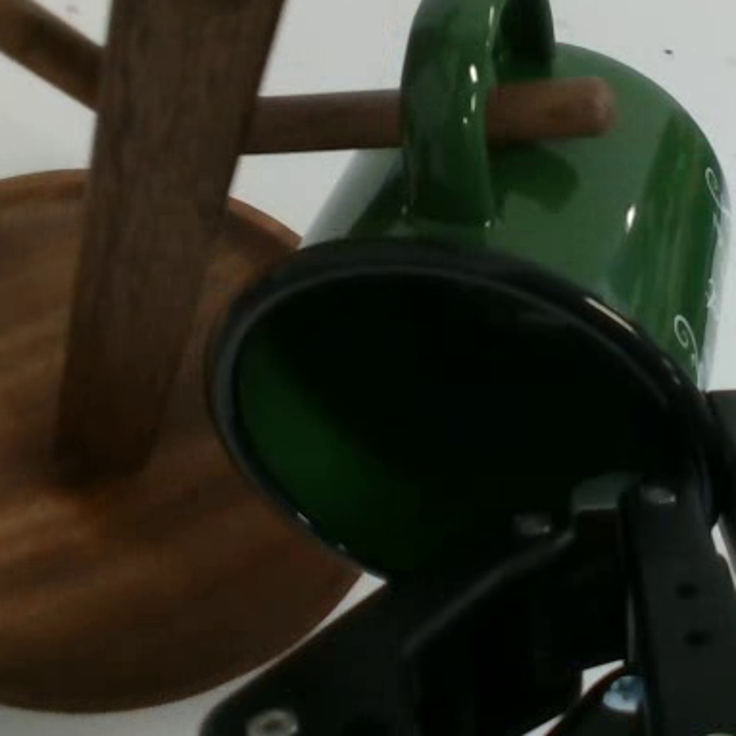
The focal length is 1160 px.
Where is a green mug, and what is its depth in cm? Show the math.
Pixel: (481, 337)
Opposite edges: (357, 559), (652, 84)
Apparent size = sqrt((652 - 357)^2 + (559 - 84)^2) = 559 px
True size: about 10.2 cm
Distance from the camera = focal length * true size / apparent size = 1160 * 10.2 / 559 = 21.2 cm
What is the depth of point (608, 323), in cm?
16.1
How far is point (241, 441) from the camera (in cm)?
19.7
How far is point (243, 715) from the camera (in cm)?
11.0
